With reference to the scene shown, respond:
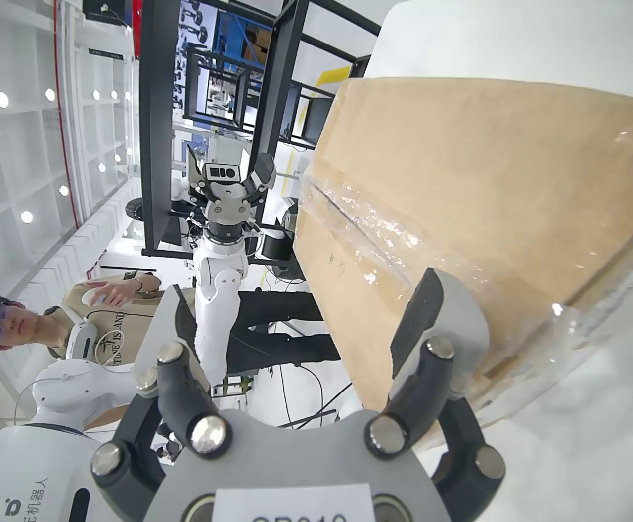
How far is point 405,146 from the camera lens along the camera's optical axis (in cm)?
17.0

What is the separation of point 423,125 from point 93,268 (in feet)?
20.066

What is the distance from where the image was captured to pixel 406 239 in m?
0.166

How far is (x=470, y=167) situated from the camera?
0.125 m

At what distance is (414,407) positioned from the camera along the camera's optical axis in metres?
0.061

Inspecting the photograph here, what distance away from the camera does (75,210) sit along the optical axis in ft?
14.758

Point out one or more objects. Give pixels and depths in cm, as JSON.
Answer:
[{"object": "box", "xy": [469, 162], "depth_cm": 12.6}]

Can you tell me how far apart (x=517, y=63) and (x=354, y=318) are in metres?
0.337

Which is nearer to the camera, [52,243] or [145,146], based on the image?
[145,146]

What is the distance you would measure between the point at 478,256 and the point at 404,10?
555mm

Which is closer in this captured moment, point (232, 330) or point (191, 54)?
point (232, 330)

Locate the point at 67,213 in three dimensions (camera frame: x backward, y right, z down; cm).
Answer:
(-444.1, -468.3, -95.0)

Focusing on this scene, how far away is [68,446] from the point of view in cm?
33.5

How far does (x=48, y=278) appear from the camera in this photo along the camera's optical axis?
3.772m

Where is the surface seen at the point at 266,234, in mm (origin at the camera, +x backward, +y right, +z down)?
(-1475, -257, -158)

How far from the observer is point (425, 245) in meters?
0.151

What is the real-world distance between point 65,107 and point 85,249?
2513 millimetres

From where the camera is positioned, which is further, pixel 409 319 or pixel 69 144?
pixel 69 144
